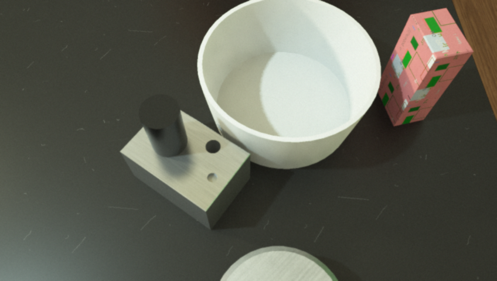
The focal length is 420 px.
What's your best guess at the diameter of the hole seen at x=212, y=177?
about 0.7 centimetres

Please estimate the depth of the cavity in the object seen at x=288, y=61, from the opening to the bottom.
about 5.8 centimetres

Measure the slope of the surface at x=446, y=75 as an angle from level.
about 90 deg

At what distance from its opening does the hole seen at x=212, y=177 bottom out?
about 0.4 centimetres

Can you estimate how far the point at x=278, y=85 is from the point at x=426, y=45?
about 12.8 centimetres

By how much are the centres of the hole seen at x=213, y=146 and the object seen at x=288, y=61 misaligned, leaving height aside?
about 8.2 centimetres

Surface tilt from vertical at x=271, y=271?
about 90 deg

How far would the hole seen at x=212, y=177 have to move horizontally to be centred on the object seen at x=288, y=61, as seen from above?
about 10.0 centimetres

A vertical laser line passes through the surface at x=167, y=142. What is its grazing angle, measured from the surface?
about 0 deg

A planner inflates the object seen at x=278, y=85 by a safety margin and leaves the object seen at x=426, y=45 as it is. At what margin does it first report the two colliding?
about 1.8 centimetres

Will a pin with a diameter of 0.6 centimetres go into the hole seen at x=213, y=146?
yep

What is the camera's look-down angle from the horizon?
about 62 deg

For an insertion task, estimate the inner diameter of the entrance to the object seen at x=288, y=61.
about 12.7 centimetres

